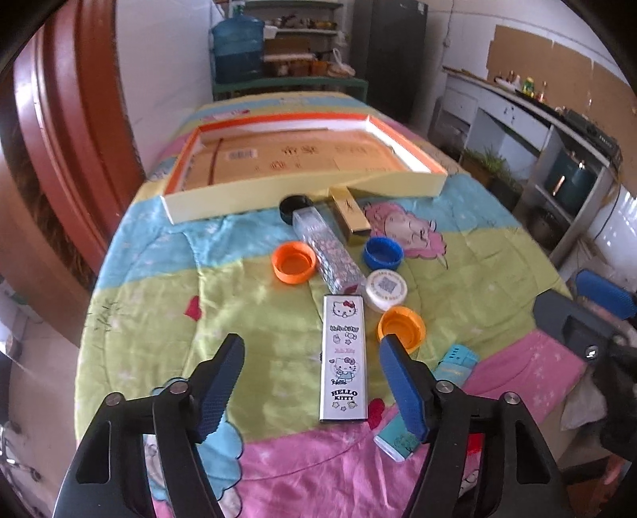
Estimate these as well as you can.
### Judging by the image, how wide do you think the Hello Kitty case @ (344, 352) is in centimetres?
2.5 centimeters

### which of the Hello Kitty case @ (344, 352) and the shallow orange-rimmed box @ (303, 187) does the camera see from farther away
the shallow orange-rimmed box

### Which lies at the greater depth: the gold bar @ (351, 212) or the white lid @ (386, 288)?
the gold bar

### the depth at the black cap @ (294, 207) in centimetres?
20.7 centimeters

